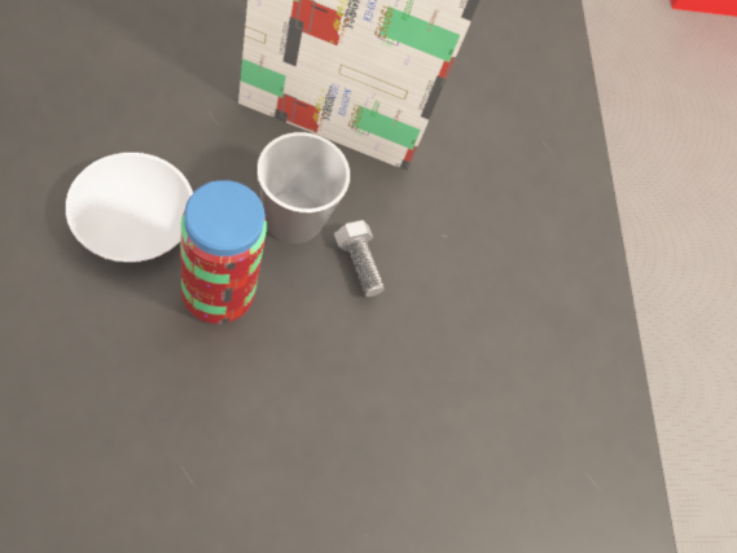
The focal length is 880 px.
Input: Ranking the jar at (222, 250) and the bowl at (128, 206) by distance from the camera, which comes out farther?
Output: bowl
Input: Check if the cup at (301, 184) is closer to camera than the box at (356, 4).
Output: nope
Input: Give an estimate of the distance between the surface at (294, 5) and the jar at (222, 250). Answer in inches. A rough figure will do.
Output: 9
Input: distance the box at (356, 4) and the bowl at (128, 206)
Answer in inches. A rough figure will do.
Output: 11
